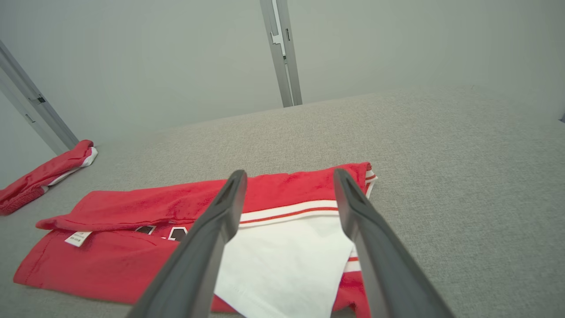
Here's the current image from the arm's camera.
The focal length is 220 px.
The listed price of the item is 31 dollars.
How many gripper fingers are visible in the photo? Two gripper fingers are visible.
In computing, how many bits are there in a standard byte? Eight bits
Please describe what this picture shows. The picture shows two dark gripper fingers above a red and white garment on a grey surface, with another red and white fabric item at the left edge and pale panels behind.
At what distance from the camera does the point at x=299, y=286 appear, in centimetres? 18.3 cm
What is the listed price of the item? The listed price of the item is 31 dollars.
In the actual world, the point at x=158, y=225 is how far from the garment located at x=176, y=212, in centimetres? 3.2 cm
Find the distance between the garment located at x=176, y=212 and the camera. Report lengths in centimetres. 27.0 cm
